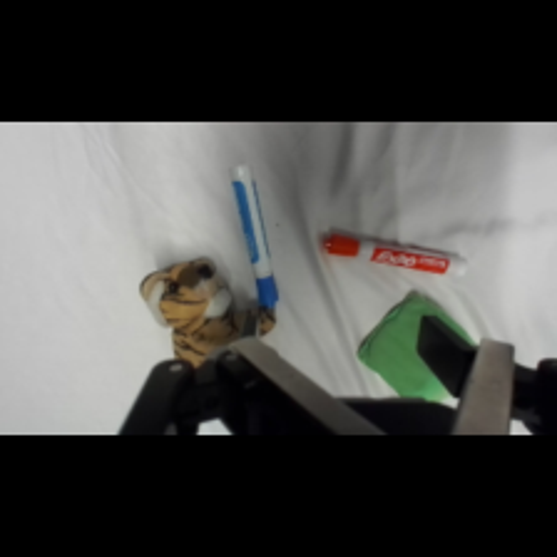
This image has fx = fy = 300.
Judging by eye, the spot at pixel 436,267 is 27 cm from the camera.
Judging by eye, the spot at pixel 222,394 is 10 cm from the camera.
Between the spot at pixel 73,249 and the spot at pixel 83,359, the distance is 11 cm.
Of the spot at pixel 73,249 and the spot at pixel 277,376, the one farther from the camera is the spot at pixel 73,249.
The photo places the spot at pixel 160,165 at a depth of 25 cm.
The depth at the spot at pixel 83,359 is 30 cm.
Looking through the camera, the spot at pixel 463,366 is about 11 cm away.
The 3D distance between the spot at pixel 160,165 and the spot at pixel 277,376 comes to 23 cm.
